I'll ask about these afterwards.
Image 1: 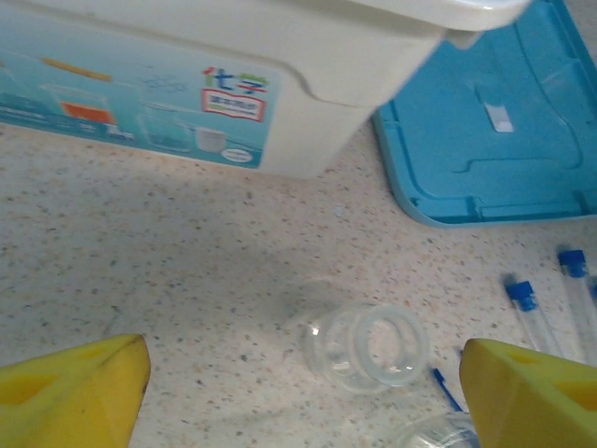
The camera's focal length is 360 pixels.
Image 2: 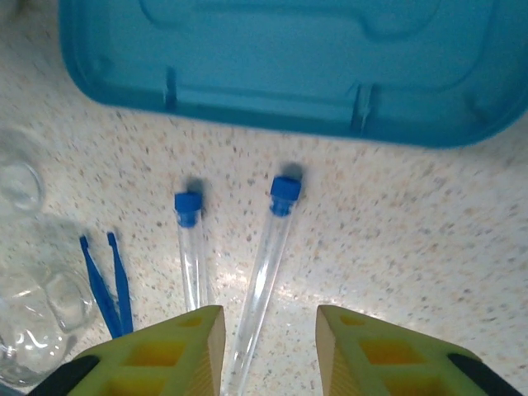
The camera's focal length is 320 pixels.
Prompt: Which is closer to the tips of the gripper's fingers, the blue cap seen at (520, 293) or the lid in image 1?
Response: blue cap

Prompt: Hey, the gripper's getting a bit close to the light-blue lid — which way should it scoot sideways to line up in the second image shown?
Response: right

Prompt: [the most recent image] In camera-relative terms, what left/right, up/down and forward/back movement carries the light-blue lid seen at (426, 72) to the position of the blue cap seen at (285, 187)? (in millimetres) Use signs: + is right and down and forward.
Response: (-64, 52, 24)

